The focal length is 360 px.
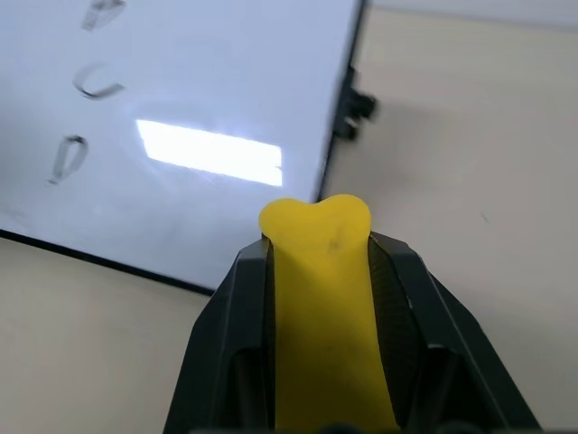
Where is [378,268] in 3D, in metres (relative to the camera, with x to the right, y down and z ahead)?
(0.022, 0.012, 0.085)

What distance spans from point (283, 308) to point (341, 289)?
0.015m

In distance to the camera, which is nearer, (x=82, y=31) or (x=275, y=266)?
(x=275, y=266)

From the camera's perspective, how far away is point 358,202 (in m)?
0.099

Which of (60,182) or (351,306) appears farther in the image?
(60,182)

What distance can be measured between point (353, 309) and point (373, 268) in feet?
0.037

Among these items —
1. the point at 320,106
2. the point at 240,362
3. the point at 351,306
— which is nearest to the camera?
the point at 240,362

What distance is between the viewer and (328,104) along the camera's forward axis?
17.9cm

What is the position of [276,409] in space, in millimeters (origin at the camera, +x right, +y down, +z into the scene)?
(-2, 45, 82)

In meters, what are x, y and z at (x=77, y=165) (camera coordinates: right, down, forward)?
(-0.118, -0.029, 0.202)

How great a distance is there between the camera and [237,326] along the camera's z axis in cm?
6.3

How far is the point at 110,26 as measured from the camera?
203 mm

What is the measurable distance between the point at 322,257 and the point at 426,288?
2.9 cm

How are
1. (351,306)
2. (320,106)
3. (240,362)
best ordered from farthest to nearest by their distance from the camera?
1. (320,106)
2. (351,306)
3. (240,362)

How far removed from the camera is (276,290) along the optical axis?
3.57 inches

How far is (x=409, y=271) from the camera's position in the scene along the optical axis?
0.241 feet

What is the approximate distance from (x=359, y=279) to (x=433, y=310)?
0.084ft

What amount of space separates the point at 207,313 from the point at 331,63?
0.152 meters

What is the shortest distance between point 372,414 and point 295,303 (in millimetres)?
30

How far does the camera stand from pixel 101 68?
0.202 meters

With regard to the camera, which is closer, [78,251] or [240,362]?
[240,362]

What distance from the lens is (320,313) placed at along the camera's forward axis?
0.088 m

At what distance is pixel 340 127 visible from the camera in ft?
0.583
